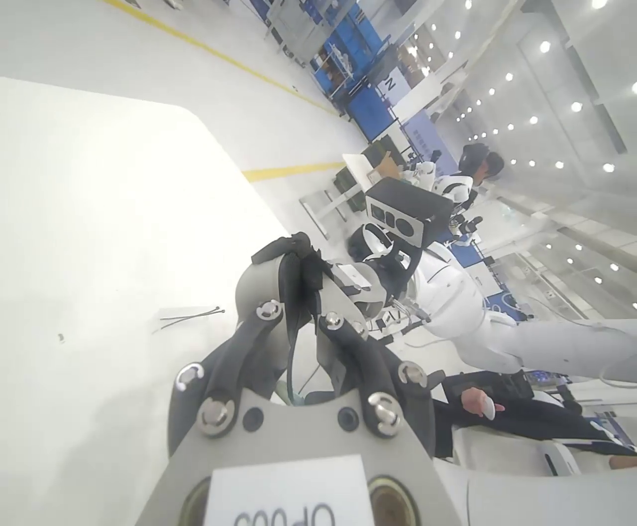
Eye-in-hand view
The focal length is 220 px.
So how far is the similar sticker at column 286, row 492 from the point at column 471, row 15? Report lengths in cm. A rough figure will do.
Close to 784 cm.
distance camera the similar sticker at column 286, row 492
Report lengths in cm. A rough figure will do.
The similar sticker at column 286, row 492 sits about 5 cm away.
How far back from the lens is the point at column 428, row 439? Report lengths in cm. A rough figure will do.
Its depth is about 6 cm.
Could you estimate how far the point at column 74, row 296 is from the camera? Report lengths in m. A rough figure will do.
It's 0.29 m away.
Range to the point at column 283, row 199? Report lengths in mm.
2060 mm from the camera.
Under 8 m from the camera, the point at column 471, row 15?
yes
